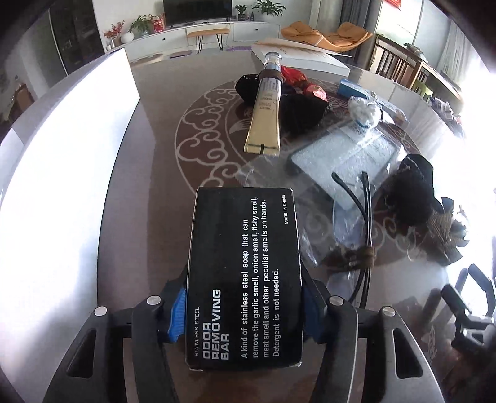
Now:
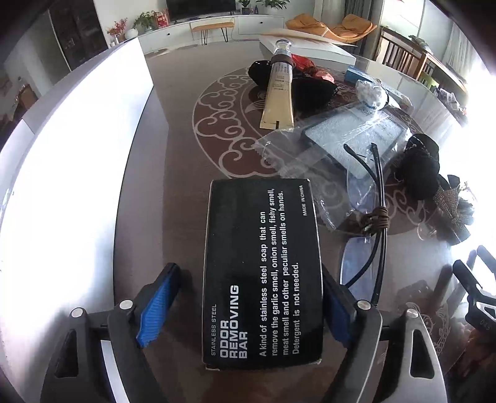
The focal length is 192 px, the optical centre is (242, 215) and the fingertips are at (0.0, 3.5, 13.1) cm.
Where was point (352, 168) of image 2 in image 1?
[339, 198]
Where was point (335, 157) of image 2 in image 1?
[322, 186]
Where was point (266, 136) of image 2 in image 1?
[250, 163]
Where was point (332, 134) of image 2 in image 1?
[320, 159]
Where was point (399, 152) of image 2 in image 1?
[392, 173]
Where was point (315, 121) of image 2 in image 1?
[303, 143]
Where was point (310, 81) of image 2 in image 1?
[300, 99]
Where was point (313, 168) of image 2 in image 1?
[298, 198]
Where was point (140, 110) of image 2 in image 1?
[125, 125]
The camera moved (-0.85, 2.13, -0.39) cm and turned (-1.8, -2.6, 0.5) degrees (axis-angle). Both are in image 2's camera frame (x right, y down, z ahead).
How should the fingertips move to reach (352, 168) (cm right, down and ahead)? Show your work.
In image 1: (339, 198)
Lens distortion: too large to triangulate
Depth by eye ≈ 14.4 cm
Right of the camera ≈ 9.6 cm
Down from the camera ≈ -4.1 cm
From the fingertips = (right, down, depth) - fingertips = (9.6, -4.1, 14.4) - (0.0, 3.5, 13.1) = (9.6, -7.6, 1.3) cm
If I closed now, would that point be between the fingertips? no
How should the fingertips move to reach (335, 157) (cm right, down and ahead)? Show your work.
In image 1: (322, 186)
Lens distortion: too large to triangulate
Depth by eye ≈ 14.9 cm
Right of the camera ≈ 8.2 cm
Down from the camera ≈ -5.1 cm
From the fingertips = (right, down, depth) - fingertips = (8.2, -5.1, 14.9) - (0.0, 3.5, 13.1) = (8.2, -8.6, 1.8) cm
If I closed now, would that point be between the fingertips? no
